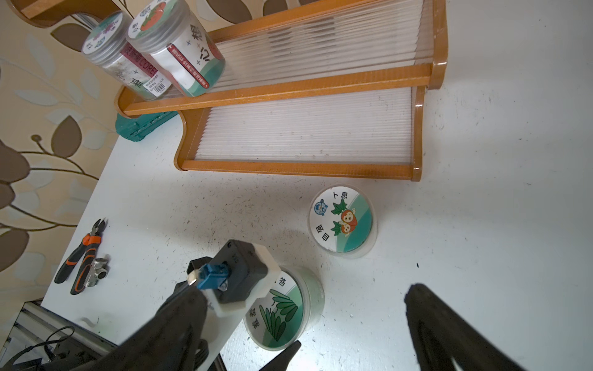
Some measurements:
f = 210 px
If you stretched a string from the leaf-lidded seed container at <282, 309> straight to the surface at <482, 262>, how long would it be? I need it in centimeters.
My estimate is 25.4 centimeters.
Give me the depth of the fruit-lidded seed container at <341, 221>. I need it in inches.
Depth: 9.8 inches.
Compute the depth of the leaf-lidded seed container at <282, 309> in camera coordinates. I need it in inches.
Its depth is about 9.4 inches.
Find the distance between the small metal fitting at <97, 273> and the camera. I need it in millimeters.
That's 459 millimeters.
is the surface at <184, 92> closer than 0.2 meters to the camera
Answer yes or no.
no
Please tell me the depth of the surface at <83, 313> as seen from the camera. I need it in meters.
Somewhere near 0.456 meters.
